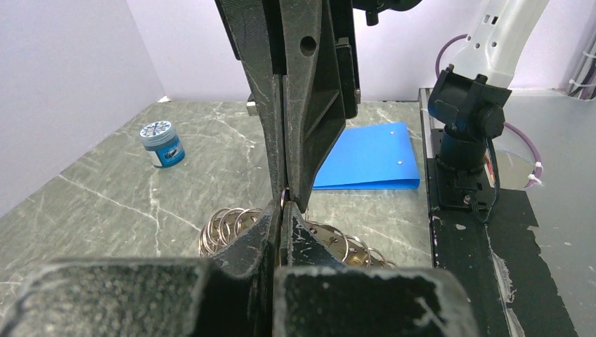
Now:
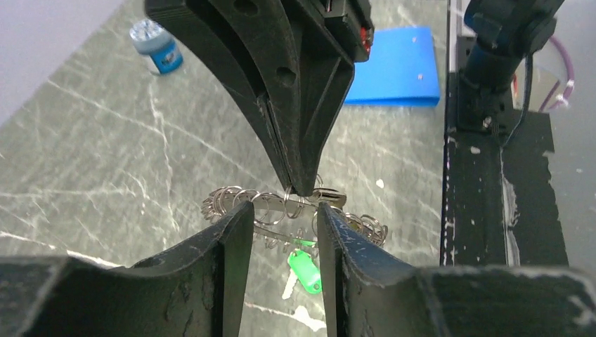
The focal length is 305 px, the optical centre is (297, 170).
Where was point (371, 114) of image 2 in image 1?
[357, 197]
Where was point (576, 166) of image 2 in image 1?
[563, 239]
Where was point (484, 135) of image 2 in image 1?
[467, 212]
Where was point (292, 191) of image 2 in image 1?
moved
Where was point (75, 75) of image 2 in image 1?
[84, 169]
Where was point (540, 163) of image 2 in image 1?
[527, 238]
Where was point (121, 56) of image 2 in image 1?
[129, 153]
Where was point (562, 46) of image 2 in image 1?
[523, 134]
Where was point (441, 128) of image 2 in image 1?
[425, 208]
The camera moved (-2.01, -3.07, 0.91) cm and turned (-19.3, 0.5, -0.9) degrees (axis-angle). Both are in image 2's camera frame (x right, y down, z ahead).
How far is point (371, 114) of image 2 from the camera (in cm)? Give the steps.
Same point in image 1: (357, 197)
Lens distortion: small
Without the rotation = (357, 197) rotated by (19.3, -0.5, 0.9) degrees = (356, 94)
Parallax in y = 94 - 114 = -20 px
Pixels from centre = 94 - 170 = -76 px
Depth = (focal length × move down - pixels from centre × move ahead) / parallax = (305 × (-3.07) - (-76) × 0.91) / (-20) = (-936.35 - (-69.16)) / (-20) = -867.19 / (-20) = 43.4 cm
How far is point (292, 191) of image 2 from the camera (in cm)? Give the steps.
Same point in image 1: it moved, so can't triangulate
Depth ≈ 17.7 cm
